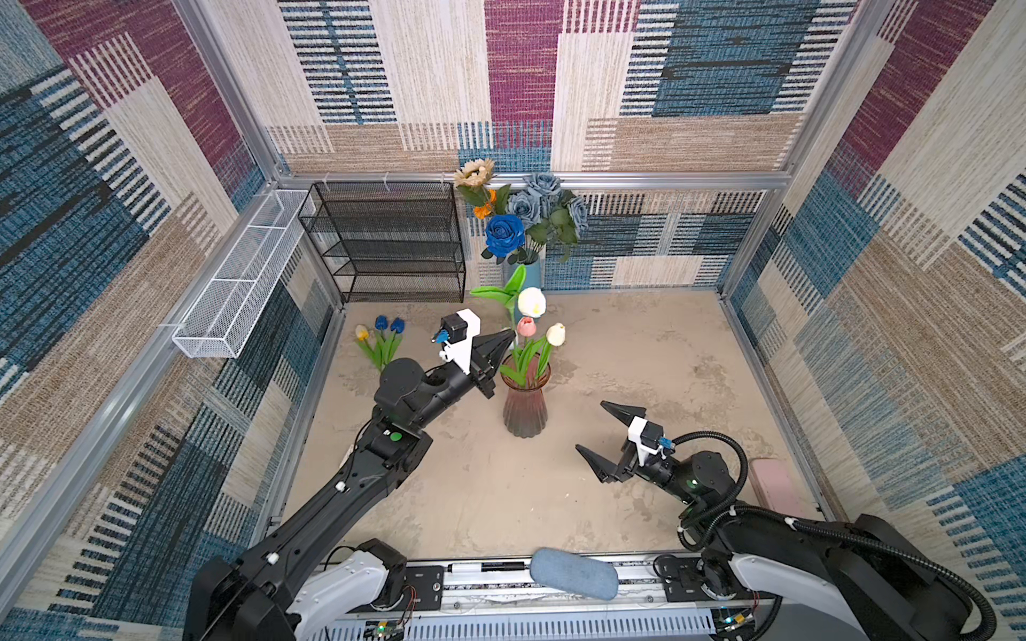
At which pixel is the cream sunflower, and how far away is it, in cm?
(471, 180), 86.5 cm
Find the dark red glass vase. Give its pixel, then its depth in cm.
(525, 409), 96.1 cm
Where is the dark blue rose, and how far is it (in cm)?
(505, 233), 71.7 cm
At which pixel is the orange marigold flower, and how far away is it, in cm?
(481, 212), 95.9 cm
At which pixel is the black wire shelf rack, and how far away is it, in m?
(385, 242), 1.131 m
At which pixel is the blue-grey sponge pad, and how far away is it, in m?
(579, 574), 0.734 m
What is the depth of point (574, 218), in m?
0.898
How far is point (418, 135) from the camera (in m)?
0.896
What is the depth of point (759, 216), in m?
1.066
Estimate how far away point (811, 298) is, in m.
0.928
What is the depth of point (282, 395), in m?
0.963
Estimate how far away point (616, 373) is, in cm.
105.4
